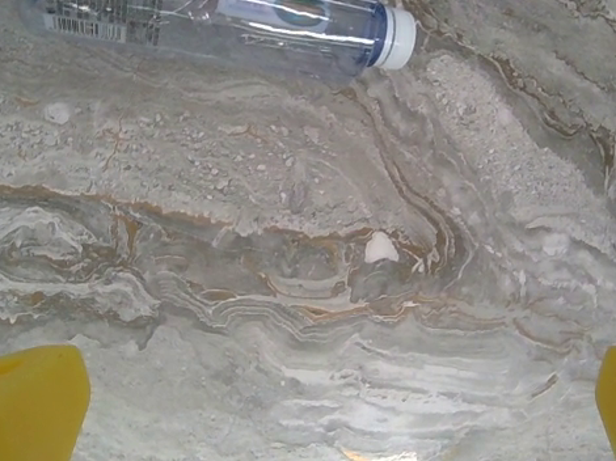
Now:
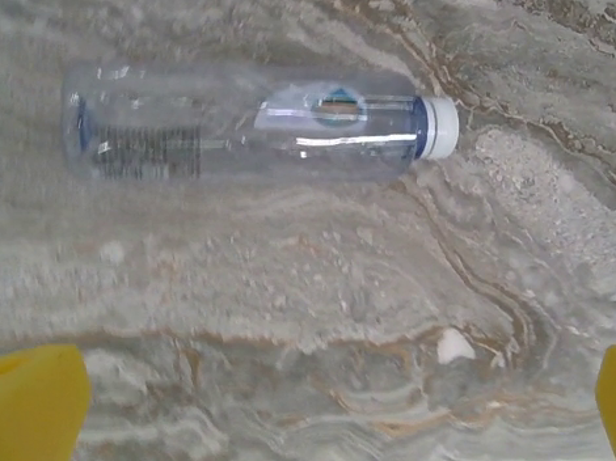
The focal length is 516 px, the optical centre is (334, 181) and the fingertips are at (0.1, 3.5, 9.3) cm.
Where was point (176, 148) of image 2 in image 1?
[136, 11]
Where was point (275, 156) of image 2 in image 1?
[235, 40]
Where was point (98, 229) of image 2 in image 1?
[44, 88]
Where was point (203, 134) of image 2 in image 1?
[165, 4]
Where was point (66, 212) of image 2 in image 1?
[10, 65]
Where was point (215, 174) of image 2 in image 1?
[173, 48]
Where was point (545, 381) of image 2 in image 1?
[457, 290]
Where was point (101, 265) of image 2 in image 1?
[44, 123]
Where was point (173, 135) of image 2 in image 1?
out of view
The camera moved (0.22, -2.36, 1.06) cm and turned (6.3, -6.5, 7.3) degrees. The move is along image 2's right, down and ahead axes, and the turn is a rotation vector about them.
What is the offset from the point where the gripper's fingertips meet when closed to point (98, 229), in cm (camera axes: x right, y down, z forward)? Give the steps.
In image 1: (44, 88)
Lens distortion: small
Corrected for the turn = (44, 88) rotated by (-6.3, 6.5, -7.3) degrees = (114, 180)
Disparity in y = 180 - 229 = -49 px
Pixels from centre = 180 - 181 = -1 px
Depth = (focal length × move down - pixels from centre × move ahead) / disparity = (516 × (-2.36) - (-1) × 1.06) / (-49) = (-1217.76 - (-1.06)) / (-49) = -1216.7 / (-49) = 24.8 cm
Right of the camera = (x - centre x) × depth / focal length = (98 - 334) × 24.8 / 516 = -11.3 cm
Down from the camera = (y - centre y) × depth / focal length = (229 - 181) × 24.8 / 516 = 2.3 cm
From the fingertips = (right, down, depth) - fingertips = (-11.3, 2.3, 24.8) - (0.1, 3.5, 9.3) = (-11.4, -1.2, 15.5) cm
Between the fingers? no
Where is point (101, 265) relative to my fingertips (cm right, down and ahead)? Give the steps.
In image 1: (44, 123)
Lens distortion: small
Corrected for the turn = (44, 123) rotated by (-6.3, 6.5, -7.3) degrees = (116, 213)
Disparity in y = 213 - 265 = -52 px
Pixels from centre = 213 - 181 = 32 px
Depth = (focal length × move down - pixels from centre × move ahead) / disparity = (516 × (-2.36) - 32 × 1.06) / (-52) = (-1217.76 - 33.92) / (-52) = -1251.68 / (-52) = 24.1 cm
Right of the camera = (x - centre x) × depth / focal length = (101 - 334) × 24.1 / 516 = -10.9 cm
Down from the camera = (y - centre y) × depth / focal length = (265 - 181) × 24.1 / 516 = 3.9 cm
From the fingertips = (right, down, depth) - fingertips = (-10.9, 3.9, 24.1) - (0.1, 3.5, 9.3) = (-11.0, 0.4, 14.8) cm
Between the fingers? no
